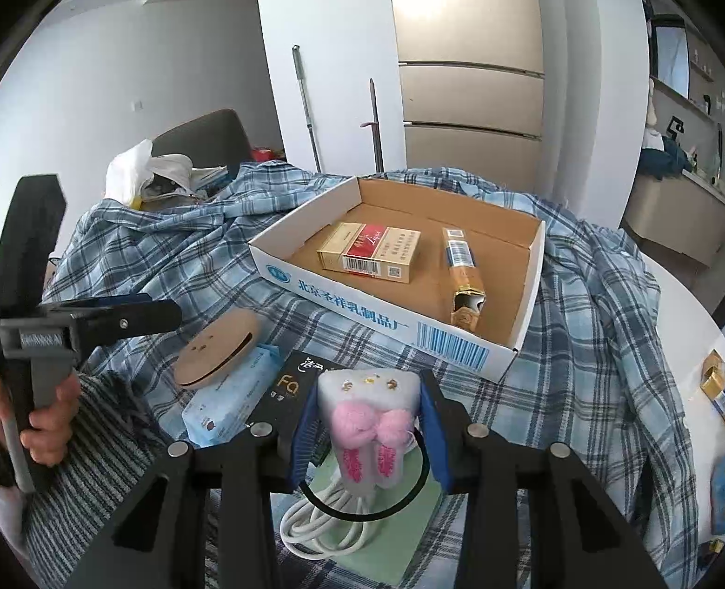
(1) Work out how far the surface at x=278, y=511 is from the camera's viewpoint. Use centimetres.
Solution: 12.4 cm
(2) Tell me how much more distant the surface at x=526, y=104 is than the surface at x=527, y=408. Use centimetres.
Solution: 55.0 cm
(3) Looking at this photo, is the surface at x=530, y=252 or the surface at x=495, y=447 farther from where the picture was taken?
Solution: the surface at x=530, y=252
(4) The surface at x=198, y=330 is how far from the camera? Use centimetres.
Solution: 23.6 cm
